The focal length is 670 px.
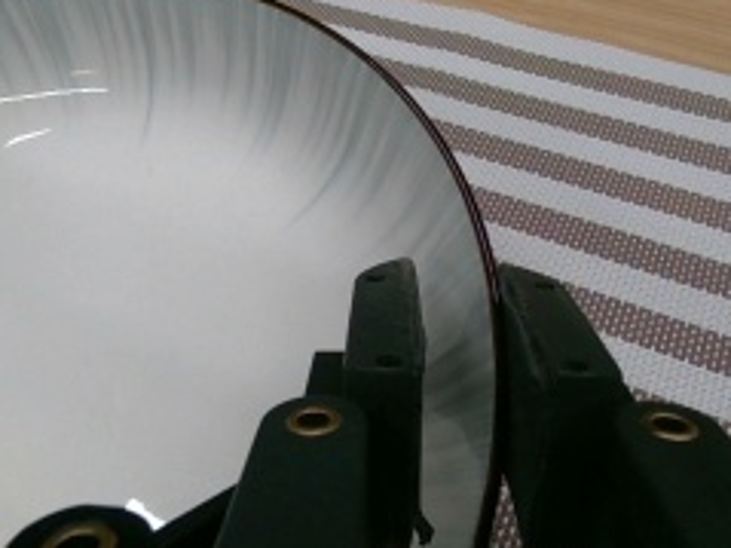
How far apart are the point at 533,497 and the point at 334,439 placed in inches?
0.99

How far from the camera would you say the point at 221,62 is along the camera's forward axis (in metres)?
0.156

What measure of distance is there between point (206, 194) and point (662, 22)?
175 mm

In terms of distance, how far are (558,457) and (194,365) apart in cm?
9.3

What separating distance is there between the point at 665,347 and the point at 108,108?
5.75 inches

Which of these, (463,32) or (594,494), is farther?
(463,32)

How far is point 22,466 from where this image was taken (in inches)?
5.20

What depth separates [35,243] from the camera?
0.552ft

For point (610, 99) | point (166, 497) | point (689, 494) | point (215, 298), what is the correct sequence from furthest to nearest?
1. point (610, 99)
2. point (215, 298)
3. point (166, 497)
4. point (689, 494)

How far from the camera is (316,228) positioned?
15.0cm

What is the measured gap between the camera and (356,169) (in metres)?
0.141

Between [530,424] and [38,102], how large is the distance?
0.148 meters

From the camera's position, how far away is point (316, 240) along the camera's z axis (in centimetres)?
15.0

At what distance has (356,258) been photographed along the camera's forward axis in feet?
0.466

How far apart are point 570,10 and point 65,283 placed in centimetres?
19.3

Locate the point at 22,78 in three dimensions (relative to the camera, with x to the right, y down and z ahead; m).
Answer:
(-0.082, -0.047, 0.164)

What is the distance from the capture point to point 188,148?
0.546 ft

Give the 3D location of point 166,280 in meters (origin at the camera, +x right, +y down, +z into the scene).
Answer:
(-0.047, 0.002, 0.160)

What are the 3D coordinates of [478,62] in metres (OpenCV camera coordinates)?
(0.038, -0.071, 0.224)

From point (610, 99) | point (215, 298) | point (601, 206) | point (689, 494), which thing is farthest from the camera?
point (610, 99)

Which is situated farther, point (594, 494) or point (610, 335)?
point (610, 335)

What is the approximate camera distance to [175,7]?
15.3 centimetres

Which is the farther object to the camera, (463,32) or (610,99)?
(463,32)
